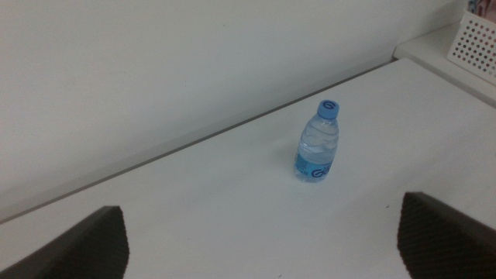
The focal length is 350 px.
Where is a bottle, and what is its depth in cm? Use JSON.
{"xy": [318, 151], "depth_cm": 57.8}
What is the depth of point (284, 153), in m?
0.69
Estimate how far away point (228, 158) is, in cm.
67.1
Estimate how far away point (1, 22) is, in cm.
42.3
